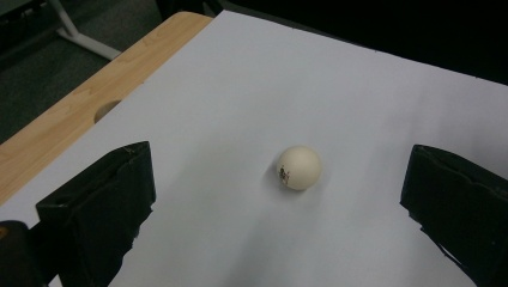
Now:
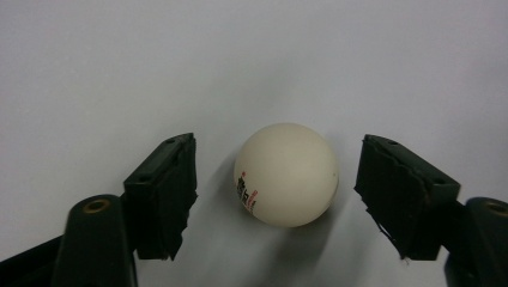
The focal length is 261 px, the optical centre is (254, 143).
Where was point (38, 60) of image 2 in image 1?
[164, 127]
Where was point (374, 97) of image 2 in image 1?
[337, 133]
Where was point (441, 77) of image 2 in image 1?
[370, 120]
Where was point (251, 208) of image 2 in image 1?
[286, 181]
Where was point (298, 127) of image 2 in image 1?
[302, 146]
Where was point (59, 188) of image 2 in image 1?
[191, 186]
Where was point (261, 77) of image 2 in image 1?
[280, 127]
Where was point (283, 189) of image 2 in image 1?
[299, 170]
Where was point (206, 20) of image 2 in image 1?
[247, 101]
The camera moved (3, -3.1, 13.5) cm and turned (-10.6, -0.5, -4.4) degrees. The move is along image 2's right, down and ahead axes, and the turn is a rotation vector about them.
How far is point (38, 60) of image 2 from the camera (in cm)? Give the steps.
Match in image 1: (164, 127)
Lens distortion: small
Corrected for the turn = (164, 127) rotated by (10.6, 0.5, 4.4) degrees = (167, 70)
Parallax in x = 167 - 38 = 129 px
Pixels from centre = 167 - 254 = -87 px
Depth = (focal length * move right - pixels from centre * move ahead) / parallax = (261 * 3 - (-87) * 13.5) / 129 = (783 - (-1174.5)) / 129 = 1957.5 / 129 = 15.2 cm
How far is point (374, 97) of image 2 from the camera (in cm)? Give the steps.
Match in image 1: (337, 133)
Lens distortion: small
Corrected for the turn = (337, 133) rotated by (10.6, 0.5, 4.4) degrees = (344, 90)
Parallax in x = 344 - 374 = -30 px
Pixels from centre = 344 - 254 = 90 px
Depth = (focal length * move right - pixels from centre * move ahead) / parallax = (261 * 3 - 90 * 13.5) / (-30) = (783 - 1215) / (-30) = -432 / (-30) = 14.4 cm
